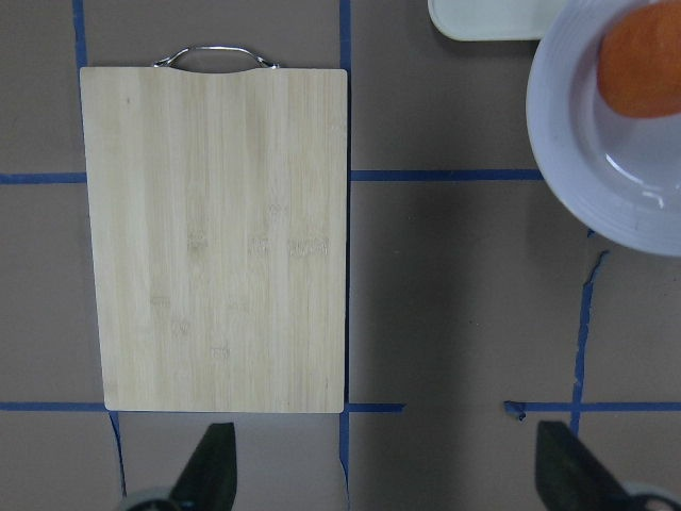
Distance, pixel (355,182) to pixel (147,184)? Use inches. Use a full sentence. distance from pixel (355,182) to pixel (147,184) is roughly 7.7 inches
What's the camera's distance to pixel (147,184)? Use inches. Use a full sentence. The z-distance from the camera to pixel (147,184) is 18.2 inches.
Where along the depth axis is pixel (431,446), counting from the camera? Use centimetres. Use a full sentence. Seen from the camera, pixel (431,446) lies at a depth of 51.9 centimetres.
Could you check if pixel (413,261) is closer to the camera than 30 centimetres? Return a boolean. false
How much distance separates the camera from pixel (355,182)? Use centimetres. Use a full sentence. The range from the camera to pixel (355,182) is 46.7 centimetres.
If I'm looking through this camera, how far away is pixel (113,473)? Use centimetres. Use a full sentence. The camera is separated from pixel (113,473) by 52.5 centimetres.
